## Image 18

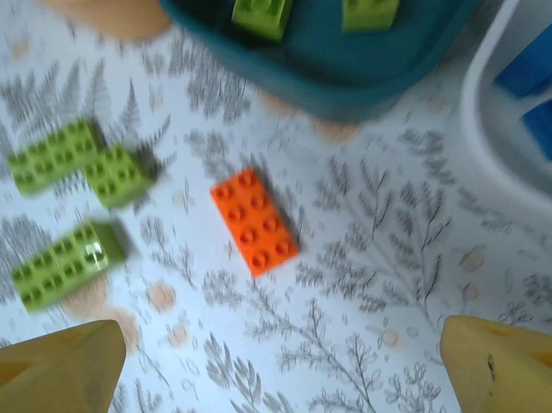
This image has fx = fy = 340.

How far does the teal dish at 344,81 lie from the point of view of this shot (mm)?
220 mm
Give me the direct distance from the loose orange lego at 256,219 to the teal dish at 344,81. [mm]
108 mm
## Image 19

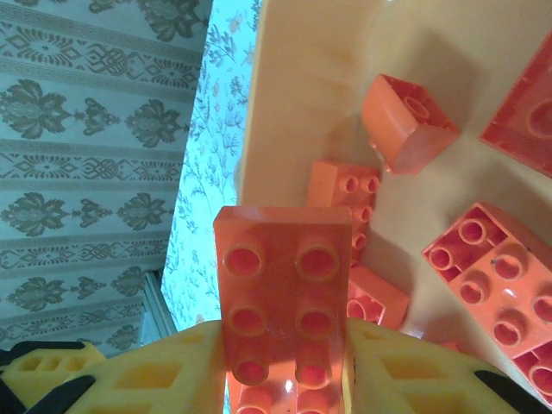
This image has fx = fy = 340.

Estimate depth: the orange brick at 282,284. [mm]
78 mm
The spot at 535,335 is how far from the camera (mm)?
110 mm
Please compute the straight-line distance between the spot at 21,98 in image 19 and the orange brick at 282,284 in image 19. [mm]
428 mm
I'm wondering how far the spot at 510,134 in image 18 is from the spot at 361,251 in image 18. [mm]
116 mm
